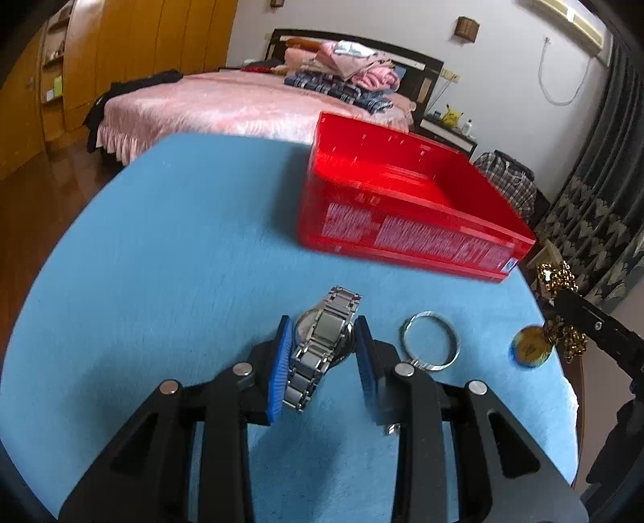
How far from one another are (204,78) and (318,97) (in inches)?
37.73

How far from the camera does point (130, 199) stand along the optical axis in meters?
0.202

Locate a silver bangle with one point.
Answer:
(430, 340)

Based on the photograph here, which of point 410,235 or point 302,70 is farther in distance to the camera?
point 302,70

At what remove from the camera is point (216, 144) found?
0.322 metres

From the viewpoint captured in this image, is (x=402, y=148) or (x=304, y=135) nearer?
(x=402, y=148)

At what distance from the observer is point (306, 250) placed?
205 millimetres

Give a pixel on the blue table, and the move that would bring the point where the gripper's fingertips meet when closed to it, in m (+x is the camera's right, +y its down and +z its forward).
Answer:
(180, 248), offset (-0.115, -0.047, 0.045)

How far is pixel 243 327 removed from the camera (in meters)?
0.147

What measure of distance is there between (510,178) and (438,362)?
2.133 meters

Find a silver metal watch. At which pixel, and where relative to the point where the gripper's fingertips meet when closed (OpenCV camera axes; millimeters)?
(322, 342), offset (0, 1, -21)

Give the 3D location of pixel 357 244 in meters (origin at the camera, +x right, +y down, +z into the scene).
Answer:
(0.027, -0.016, 0.198)

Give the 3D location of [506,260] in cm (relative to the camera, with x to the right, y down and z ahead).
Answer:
(19.2, -0.4, 20.8)

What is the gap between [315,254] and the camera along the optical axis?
204 millimetres

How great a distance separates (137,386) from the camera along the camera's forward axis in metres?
0.100

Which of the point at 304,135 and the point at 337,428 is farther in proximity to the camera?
the point at 304,135

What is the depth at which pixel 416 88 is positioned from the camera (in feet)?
5.525

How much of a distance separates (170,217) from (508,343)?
0.343 m

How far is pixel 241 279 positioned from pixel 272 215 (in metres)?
0.081

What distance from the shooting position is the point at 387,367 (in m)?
0.080
